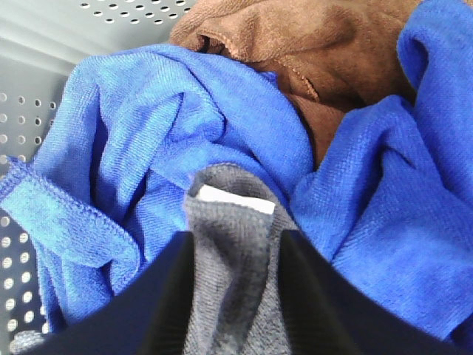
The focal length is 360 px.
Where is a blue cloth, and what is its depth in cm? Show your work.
Pixel: (150, 115)
Opposite edges: (20, 224), (275, 84)
Size in the image = √((275 - 20)² + (224 - 84)²) = 291 px
Real size ≈ 13.2 cm
Distance = focal length · real size / size in the image = 360 · 13.2 / 291 = 16.3 cm
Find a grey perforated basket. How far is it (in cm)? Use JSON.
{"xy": [46, 35], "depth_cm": 19.6}
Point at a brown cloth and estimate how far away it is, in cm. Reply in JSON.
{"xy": [329, 49], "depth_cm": 19.2}
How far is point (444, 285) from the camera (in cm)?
14.3
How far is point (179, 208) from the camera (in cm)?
17.1
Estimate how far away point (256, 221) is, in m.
0.114
